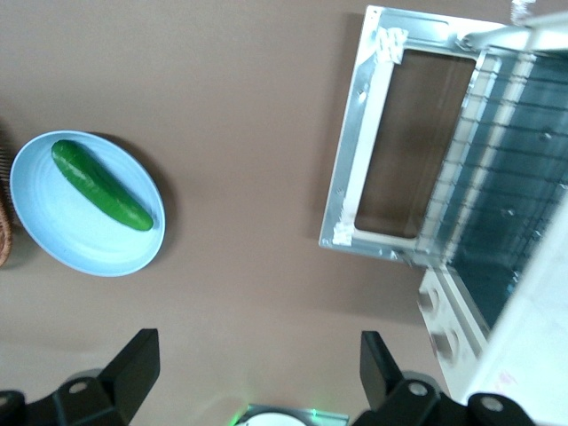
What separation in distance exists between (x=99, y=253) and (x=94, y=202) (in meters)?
0.115

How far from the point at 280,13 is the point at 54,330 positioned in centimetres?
67.1

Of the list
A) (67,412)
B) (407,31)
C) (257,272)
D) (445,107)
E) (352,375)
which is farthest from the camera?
(352,375)

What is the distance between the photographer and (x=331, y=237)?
460mm

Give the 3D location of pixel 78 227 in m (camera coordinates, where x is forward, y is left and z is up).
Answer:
(0.524, 0.323, -0.022)

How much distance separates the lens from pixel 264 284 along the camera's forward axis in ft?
1.804

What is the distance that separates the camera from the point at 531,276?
26.8 centimetres

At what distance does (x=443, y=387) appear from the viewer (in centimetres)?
60.7

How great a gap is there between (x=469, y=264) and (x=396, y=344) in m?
0.216

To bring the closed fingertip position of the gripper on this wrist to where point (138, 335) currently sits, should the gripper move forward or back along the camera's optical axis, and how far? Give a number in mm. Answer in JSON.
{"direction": "back", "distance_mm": 26}

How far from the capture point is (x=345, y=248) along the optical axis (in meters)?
0.463

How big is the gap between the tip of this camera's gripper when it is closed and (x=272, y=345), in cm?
48.6

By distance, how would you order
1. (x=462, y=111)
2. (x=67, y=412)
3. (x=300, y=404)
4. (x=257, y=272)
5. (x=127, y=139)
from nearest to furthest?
(x=67, y=412)
(x=462, y=111)
(x=127, y=139)
(x=257, y=272)
(x=300, y=404)

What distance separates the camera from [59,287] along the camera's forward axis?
1.939ft

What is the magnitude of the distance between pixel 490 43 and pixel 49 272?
711mm

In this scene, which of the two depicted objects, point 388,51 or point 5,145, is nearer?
point 388,51

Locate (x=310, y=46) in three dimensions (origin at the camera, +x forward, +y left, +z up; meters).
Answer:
(0.398, -0.026, 0.195)

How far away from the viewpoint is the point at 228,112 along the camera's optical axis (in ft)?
1.435

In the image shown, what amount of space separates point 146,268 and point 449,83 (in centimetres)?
51.1

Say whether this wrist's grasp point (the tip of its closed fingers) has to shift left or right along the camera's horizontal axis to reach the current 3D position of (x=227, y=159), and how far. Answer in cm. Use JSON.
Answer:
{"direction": "left", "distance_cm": 7.2}

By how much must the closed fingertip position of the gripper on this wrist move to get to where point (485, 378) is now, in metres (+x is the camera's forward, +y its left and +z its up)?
(0.161, -0.194, -0.101)

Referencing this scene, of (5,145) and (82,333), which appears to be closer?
(5,145)

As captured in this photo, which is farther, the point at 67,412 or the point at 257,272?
the point at 257,272

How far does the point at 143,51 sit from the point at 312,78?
0.209 m

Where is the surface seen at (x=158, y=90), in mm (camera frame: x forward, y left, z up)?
(433, 165, 156)

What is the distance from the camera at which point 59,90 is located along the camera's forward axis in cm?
44.3

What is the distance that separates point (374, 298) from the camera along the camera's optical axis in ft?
1.785
